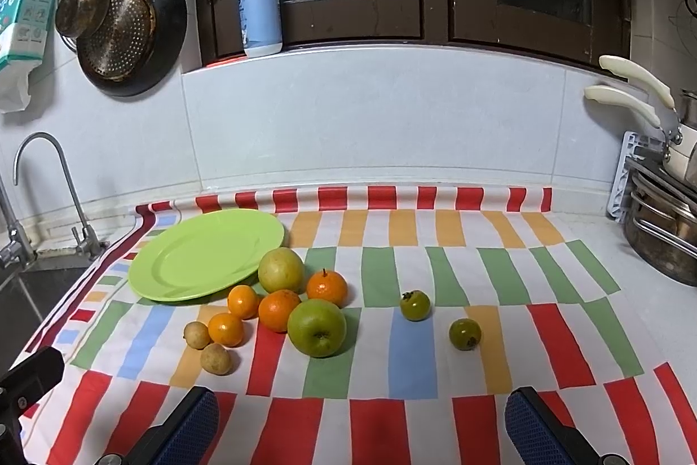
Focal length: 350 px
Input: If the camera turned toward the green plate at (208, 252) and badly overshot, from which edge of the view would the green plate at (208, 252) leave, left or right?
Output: right
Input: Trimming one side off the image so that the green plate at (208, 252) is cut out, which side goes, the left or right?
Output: left
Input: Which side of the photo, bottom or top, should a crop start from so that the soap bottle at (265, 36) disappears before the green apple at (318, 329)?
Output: top
